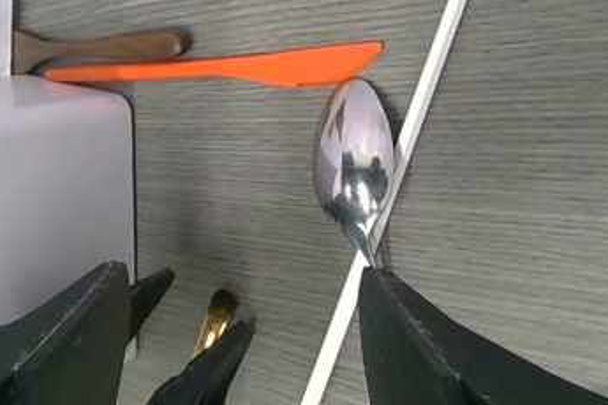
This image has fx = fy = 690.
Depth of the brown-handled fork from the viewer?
approx. 29.6 cm

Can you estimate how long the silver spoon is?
approx. 5.8 cm

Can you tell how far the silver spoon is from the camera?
approx. 24.4 cm

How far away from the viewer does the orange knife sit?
approx. 25.4 cm

